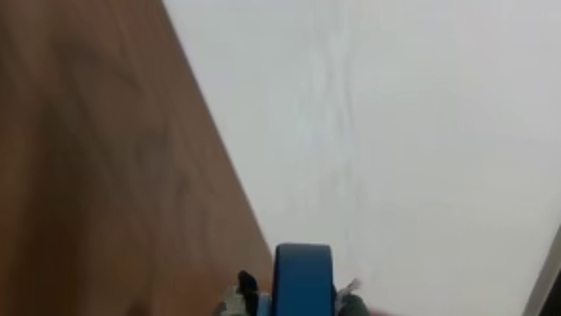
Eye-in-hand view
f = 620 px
Query: How far away does the spot at (212,233) sit from the point where this was shot?
Result: About 72.3 cm
Query: In this image, which is closer: the spot at (187,88) or the spot at (508,14)?
Result: The spot at (508,14)
Query: how about the spot at (272,8), is it farther than 40 cm from the camera
Result: Yes
Query: How far is the spot at (0,61) from where the picture was taken?
Result: About 36.9 cm
